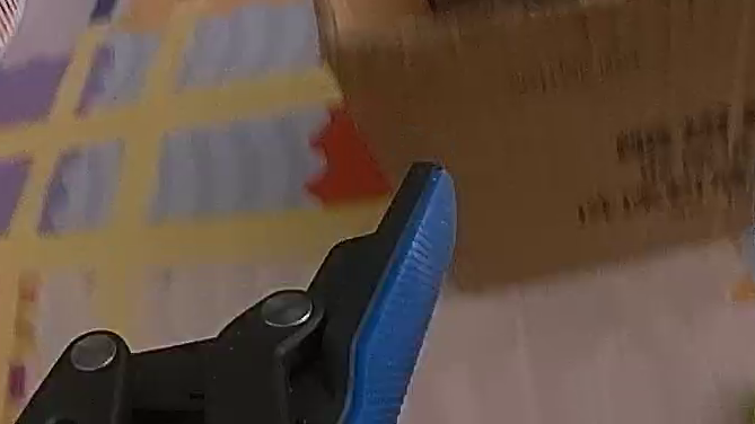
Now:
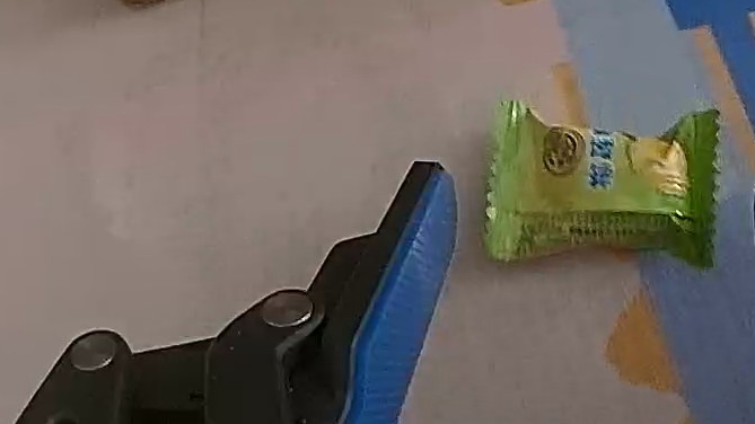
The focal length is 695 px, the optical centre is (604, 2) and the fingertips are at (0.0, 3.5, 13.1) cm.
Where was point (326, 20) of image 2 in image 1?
[618, 313]
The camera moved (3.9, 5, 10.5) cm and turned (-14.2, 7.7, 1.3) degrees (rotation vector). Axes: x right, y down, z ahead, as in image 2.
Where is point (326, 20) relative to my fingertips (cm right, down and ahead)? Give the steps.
Match in image 1: (618, 313)
Lens distortion: too large to triangulate
Depth by eye ≈ 15.8 cm
Right of the camera ≈ -6.7 cm
Down from the camera ≈ 0.4 cm
Offset = (right, down, depth) − fingertips = (-6.7, 0.4, 15.8) − (0.0, 3.5, 13.1) = (-6.7, -3.1, 2.7) cm
Between the fingers? no
